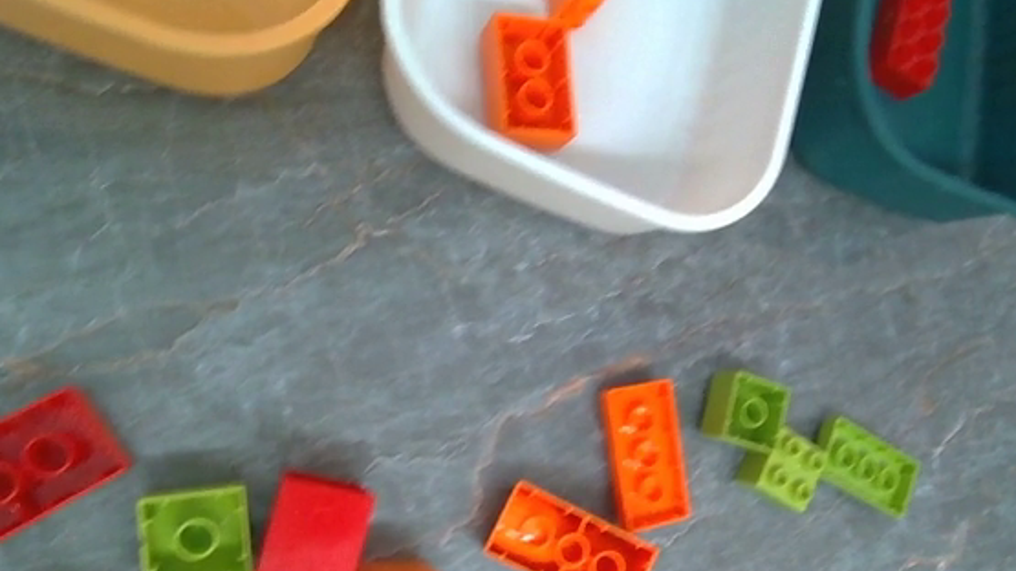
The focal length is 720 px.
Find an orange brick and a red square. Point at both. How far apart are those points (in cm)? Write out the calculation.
Orange brick: at (645, 452), depth: about 32.3 cm
Red square: at (312, 540), depth: about 24.3 cm
Difference in the image plane: about 12.2 cm
Depth difference = 32.3 - 24.3 = 8.0 cm
Distance = sqrt(difference in the image plane^2 + depth difference^2) = sqrt(12.2^2 + 8.0^2) = 14.6 cm
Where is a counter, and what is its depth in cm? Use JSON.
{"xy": [277, 290], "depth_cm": 27.0}
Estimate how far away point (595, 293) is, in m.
0.325
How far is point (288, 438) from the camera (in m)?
0.270
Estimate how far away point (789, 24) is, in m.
0.303
